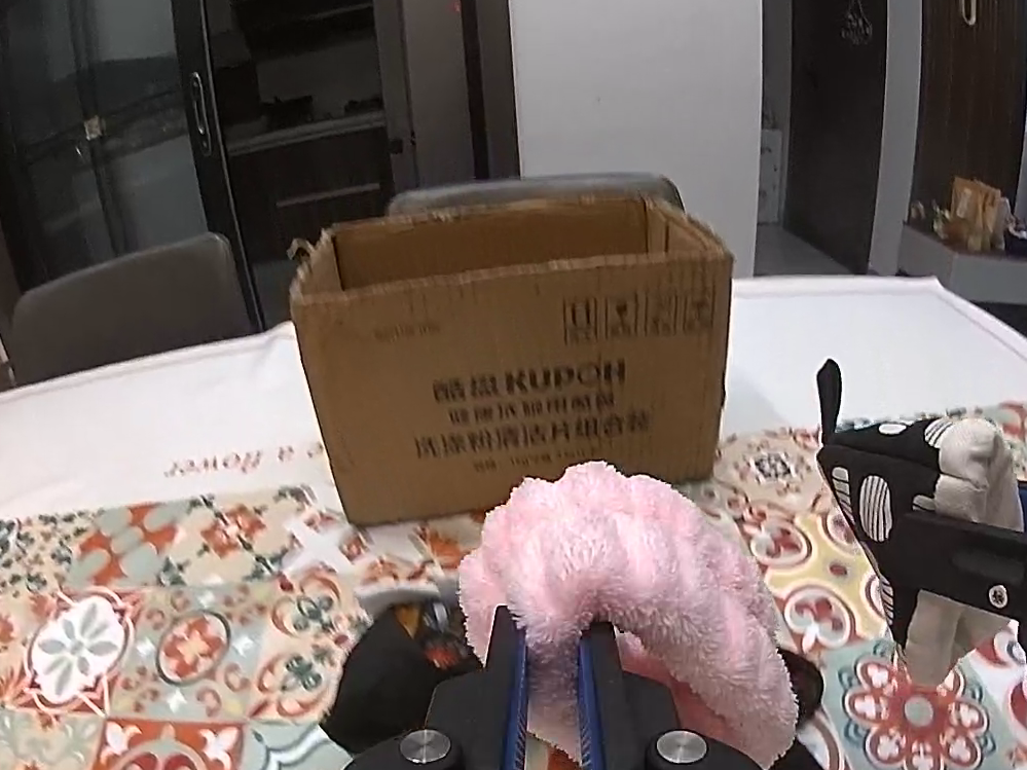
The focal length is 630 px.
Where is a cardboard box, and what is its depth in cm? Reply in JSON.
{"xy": [475, 349], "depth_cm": 31.0}
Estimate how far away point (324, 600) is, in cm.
32.6
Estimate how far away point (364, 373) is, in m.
0.308
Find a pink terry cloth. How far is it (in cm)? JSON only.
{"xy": [595, 544], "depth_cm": 11.5}
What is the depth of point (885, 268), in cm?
246.3
